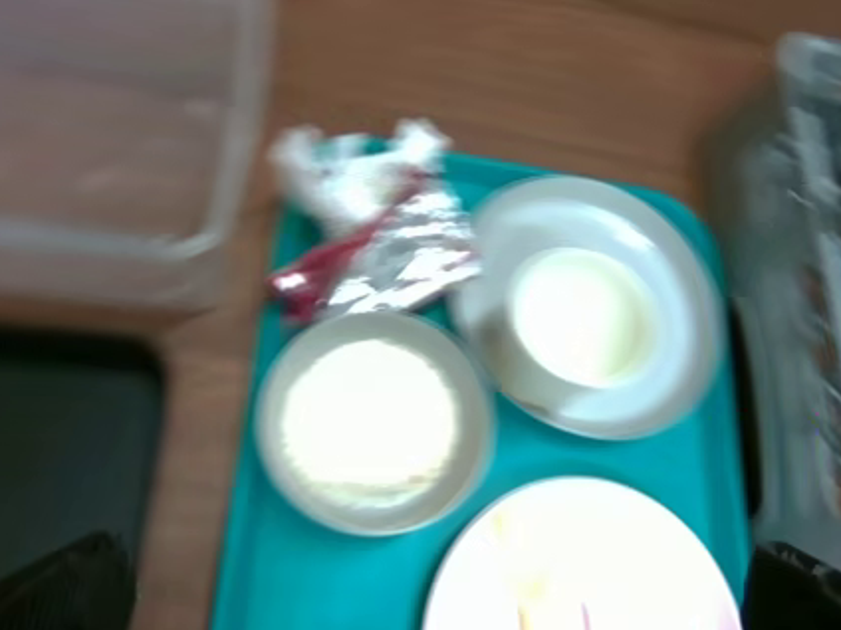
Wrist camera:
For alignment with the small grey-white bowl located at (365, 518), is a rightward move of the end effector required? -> No
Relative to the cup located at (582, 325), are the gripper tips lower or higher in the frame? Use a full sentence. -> The gripper tips are lower in the frame.
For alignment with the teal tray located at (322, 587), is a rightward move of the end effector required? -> No
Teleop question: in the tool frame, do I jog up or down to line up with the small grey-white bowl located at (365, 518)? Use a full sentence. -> In the gripper's own frame, pointing straight at the small grey-white bowl located at (365, 518) requires the gripper to move down.
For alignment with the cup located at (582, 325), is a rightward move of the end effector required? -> Yes
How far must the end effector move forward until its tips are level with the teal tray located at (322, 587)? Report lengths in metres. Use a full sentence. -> Along the tool axis, the teal tray located at (322, 587) sits beyond the tool tip by 0.180 metres.
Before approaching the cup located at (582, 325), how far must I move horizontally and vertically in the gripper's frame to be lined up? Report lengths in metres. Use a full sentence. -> In the tool frame, pointing the fingers straight at the cup located at (582, 325) calls for a shift of 0.074 metres right and 0.070 metres down.
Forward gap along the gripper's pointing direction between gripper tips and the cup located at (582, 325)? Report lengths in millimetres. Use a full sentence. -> Measured along the approach axis, the fingertips are short of the cup located at (582, 325) by 235 millimetres.
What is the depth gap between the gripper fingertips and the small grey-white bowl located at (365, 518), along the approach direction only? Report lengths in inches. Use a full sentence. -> The forward offset of the small grey-white bowl located at (365, 518) from the gripper's fingertips along the approach axis is 7.9 inches.
